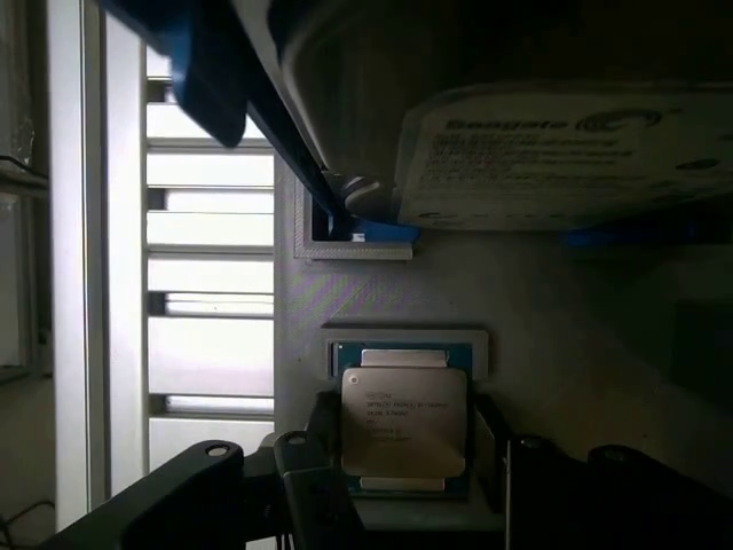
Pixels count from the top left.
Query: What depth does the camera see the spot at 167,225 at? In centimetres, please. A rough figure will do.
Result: I'd say 17 cm.
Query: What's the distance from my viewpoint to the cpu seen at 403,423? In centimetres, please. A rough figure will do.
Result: It's roughly 14 cm from the lens.
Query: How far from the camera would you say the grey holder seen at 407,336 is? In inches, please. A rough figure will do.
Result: 6 in or so.
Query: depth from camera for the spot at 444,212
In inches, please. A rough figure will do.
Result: 4 in.
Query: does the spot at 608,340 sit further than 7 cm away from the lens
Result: Yes.
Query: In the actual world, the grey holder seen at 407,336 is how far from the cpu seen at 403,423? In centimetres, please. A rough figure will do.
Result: It's about 3 cm.
